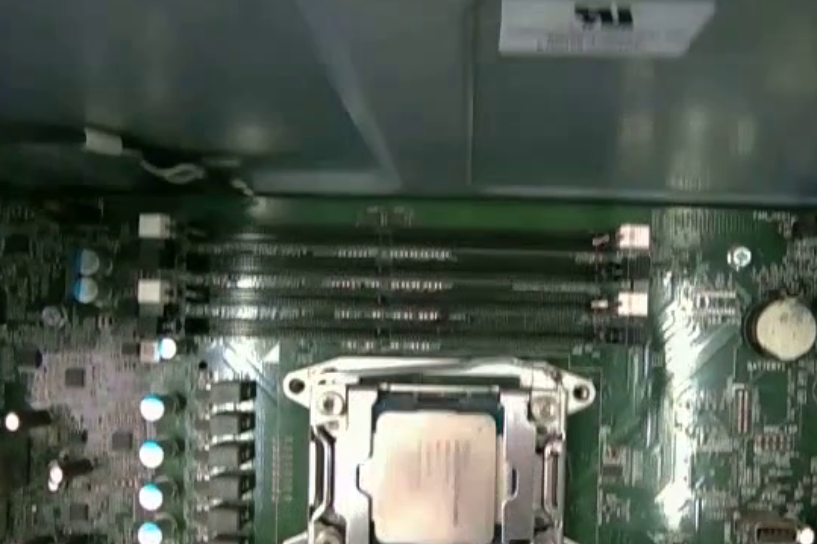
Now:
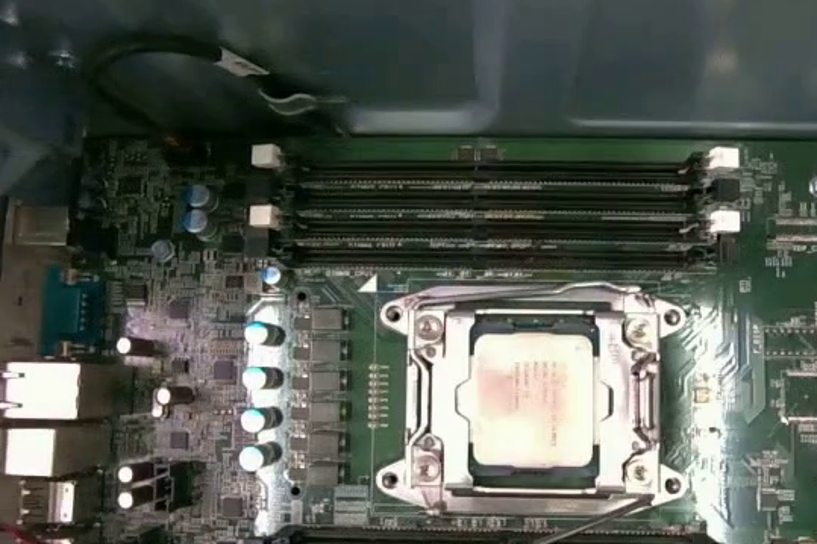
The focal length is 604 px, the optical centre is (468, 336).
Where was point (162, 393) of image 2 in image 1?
[57, 469]
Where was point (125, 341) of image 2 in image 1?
[13, 416]
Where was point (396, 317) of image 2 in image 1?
[299, 389]
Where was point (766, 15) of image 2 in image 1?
[656, 126]
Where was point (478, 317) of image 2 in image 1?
[381, 393]
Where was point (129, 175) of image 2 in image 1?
[16, 233]
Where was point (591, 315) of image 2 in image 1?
[497, 392]
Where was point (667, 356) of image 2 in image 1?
[575, 432]
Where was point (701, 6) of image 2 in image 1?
[585, 119]
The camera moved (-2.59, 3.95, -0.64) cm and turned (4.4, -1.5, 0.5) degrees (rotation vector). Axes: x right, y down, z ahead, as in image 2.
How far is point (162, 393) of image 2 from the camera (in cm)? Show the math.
Same point in image 1: (57, 469)
Lens distortion: small
With the camera's turn undone = (57, 469) rotated by (-4.4, 1.5, -0.5) degrees = (73, 519)
Shift in y = 519 - 393 = 126 px
Pixels from centre = 519 - 336 = 183 px
Depth = (focal length · move down - pixels from centre · move ahead) / shift = (604 · 3.95 - 183 · (-0.64)) / 126 = (2385.8 - (-117.12)) / 126 = 2502.92 / 126 = 19.9 cm
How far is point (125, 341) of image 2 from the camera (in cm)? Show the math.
Same point in image 1: (13, 416)
Lens distortion: small
With the camera's turn undone = (13, 416) rotated by (-4.4, 1.5, -0.5) degrees = (32, 466)
Shift in y = 466 - 341 = 125 px
Pixels from centre = 466 - 336 = 130 px
Depth = (focal length · move down - pixels from centre · move ahead) / shift = (604 · 3.95 - 130 · (-0.64)) / 125 = (2385.8 - (-83.2)) / 125 = 2469 / 125 = 19.8 cm
